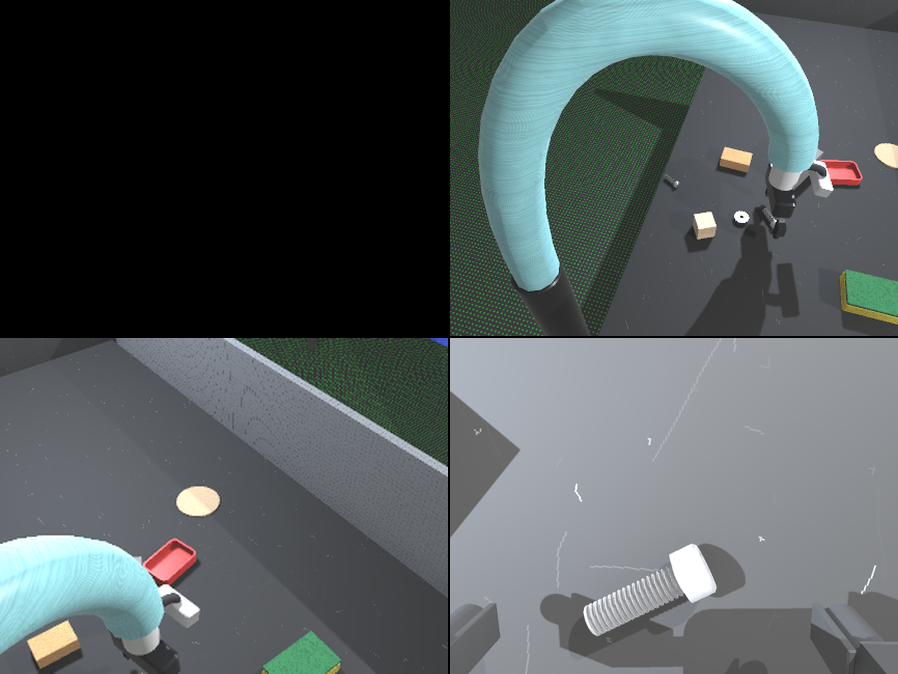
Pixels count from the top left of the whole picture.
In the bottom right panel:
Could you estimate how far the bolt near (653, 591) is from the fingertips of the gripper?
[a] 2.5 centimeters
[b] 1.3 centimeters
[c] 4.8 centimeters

b

